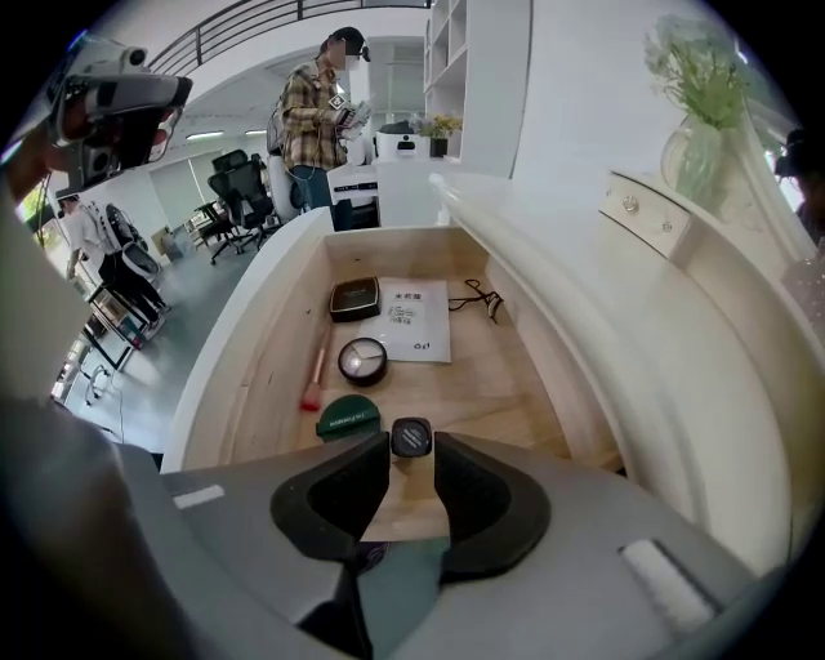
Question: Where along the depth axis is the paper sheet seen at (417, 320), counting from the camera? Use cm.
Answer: The distance from the camera to the paper sheet seen at (417, 320) is 24 cm.

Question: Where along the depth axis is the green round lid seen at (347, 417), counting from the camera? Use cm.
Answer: The distance from the camera to the green round lid seen at (347, 417) is 15 cm.

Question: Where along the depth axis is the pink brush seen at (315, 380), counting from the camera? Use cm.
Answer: The distance from the camera to the pink brush seen at (315, 380) is 18 cm.

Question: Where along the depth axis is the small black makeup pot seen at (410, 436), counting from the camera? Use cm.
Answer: The distance from the camera to the small black makeup pot seen at (410, 436) is 10 cm.

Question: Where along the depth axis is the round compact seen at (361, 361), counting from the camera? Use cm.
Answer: The distance from the camera to the round compact seen at (361, 361) is 19 cm.

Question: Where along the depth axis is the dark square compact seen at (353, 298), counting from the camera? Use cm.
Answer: The distance from the camera to the dark square compact seen at (353, 298) is 24 cm.

